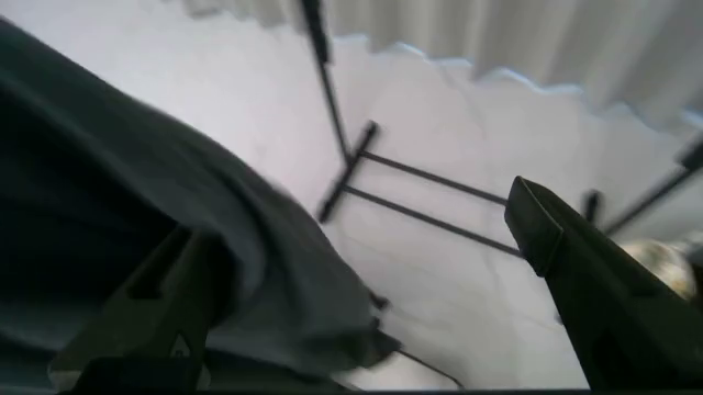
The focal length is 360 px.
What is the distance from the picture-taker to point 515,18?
1123 millimetres

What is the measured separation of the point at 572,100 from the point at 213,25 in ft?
5.148

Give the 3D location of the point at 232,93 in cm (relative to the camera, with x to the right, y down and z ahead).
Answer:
(-48.4, -43.3, 146.5)

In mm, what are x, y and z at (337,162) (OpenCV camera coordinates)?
(-41, -123, 1238)

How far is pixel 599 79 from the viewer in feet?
3.685

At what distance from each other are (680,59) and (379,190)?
919 millimetres

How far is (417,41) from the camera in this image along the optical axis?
139.5cm

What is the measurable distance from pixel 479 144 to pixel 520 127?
0.506 feet

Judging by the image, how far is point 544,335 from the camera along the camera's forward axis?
91.2 centimetres

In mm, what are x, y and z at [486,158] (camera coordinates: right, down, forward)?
(450, -132, 1170)

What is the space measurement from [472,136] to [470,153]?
69 mm

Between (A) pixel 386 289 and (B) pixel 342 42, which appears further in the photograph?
(B) pixel 342 42

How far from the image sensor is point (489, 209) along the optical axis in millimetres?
1082

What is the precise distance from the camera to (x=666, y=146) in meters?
1.094

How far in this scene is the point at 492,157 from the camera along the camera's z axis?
3.832 ft

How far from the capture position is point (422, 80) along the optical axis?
136.2cm

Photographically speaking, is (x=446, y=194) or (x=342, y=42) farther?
(x=342, y=42)

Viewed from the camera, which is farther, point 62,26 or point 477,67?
point 62,26

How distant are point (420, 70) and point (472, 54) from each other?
0.200 metres

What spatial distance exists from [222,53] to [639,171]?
5.400 feet

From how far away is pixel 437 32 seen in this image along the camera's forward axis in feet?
4.253

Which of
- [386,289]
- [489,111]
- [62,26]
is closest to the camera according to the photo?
[386,289]

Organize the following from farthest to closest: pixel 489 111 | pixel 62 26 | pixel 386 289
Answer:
pixel 62 26, pixel 489 111, pixel 386 289
